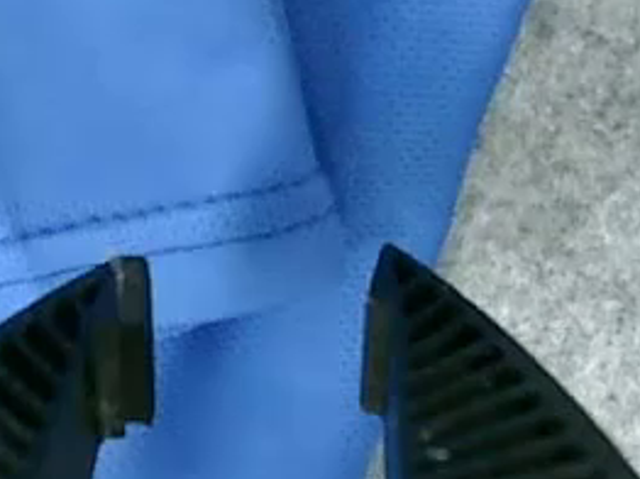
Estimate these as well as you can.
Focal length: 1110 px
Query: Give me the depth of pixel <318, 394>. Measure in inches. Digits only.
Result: 6.9
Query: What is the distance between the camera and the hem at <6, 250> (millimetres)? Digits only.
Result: 158
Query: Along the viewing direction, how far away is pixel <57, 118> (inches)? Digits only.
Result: 6.0
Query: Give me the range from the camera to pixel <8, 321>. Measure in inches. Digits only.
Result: 4.5
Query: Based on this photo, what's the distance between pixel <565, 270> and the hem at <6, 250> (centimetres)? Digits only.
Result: 8.5
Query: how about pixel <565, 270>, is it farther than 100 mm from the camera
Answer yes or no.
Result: Yes
